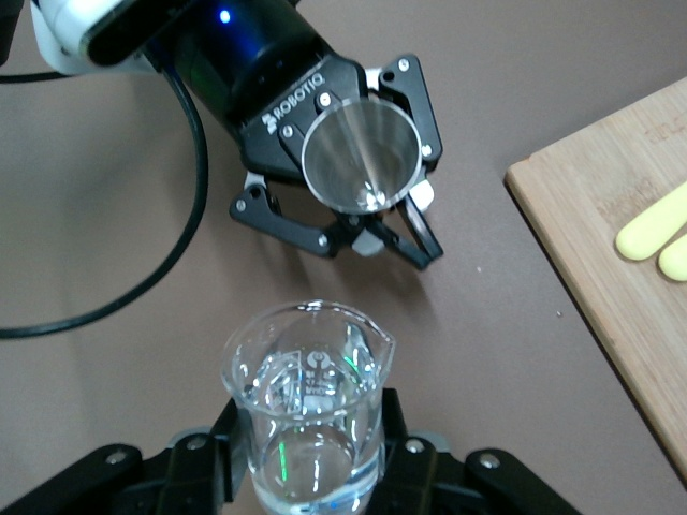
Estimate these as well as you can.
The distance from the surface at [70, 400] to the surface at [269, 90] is 30.8 centimeters.
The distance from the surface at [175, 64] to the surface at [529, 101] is 23.9 centimeters.
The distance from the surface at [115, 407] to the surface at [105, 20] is 28.3 centimeters.
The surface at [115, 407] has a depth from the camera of 32.6 centimeters.
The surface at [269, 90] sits 19.0 centimeters from the camera.
